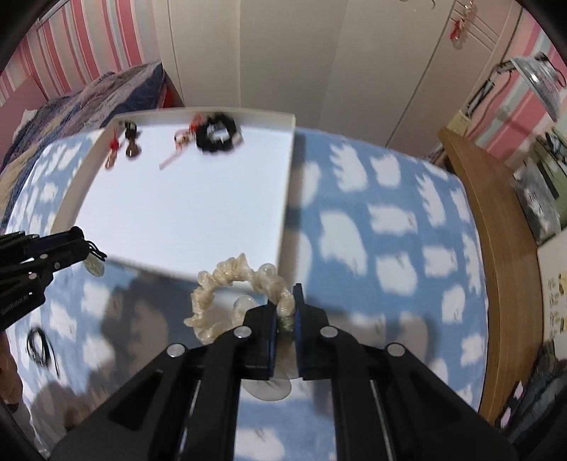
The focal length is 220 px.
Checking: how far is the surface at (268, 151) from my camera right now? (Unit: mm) Estimated at 290 millimeters.
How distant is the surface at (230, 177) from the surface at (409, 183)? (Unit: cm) Estimated: 26.6 centimeters.
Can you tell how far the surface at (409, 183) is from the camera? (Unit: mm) Depth: 294 millimeters.
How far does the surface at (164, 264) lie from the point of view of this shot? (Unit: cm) About 21.6 centimeters from the camera.
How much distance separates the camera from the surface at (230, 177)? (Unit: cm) Its depth is about 26.8 centimeters.
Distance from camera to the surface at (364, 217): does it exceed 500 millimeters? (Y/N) N
